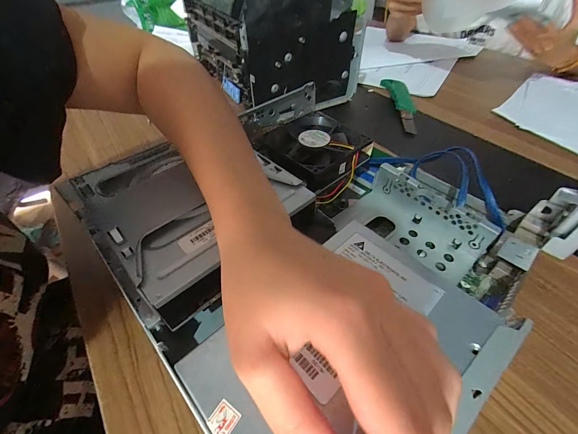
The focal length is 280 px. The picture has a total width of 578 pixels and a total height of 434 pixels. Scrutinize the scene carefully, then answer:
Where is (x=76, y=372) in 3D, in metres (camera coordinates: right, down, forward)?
(-0.229, 0.168, 0.311)

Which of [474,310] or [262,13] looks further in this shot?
[262,13]

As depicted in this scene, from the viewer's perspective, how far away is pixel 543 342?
233 millimetres

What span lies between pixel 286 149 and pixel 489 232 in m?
0.207

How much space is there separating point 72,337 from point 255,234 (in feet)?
1.101

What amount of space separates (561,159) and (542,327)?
30.4cm

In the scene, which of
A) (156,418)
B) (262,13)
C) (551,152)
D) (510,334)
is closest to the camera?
(510,334)

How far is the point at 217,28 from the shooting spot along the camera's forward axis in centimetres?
48.6

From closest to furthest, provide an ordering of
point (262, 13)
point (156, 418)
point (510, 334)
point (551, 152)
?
1. point (510, 334)
2. point (156, 418)
3. point (262, 13)
4. point (551, 152)

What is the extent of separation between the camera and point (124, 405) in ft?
0.694

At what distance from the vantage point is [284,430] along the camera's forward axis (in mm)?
101

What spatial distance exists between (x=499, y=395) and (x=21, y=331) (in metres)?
0.372

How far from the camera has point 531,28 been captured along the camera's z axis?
0.470 meters

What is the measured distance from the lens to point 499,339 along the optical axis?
0.151 metres

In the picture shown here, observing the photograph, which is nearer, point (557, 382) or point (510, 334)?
point (510, 334)

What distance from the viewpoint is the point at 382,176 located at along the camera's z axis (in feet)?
1.043

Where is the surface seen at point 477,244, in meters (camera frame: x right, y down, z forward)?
(0.179, 0.026, 0.267)

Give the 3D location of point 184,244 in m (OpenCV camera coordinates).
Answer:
(-0.075, 0.020, 0.207)

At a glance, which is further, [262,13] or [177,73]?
[262,13]

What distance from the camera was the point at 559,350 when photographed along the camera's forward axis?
230 mm

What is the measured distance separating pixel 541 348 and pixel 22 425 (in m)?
0.464

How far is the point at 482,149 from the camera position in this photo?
45.6cm

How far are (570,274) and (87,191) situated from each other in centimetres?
45.5
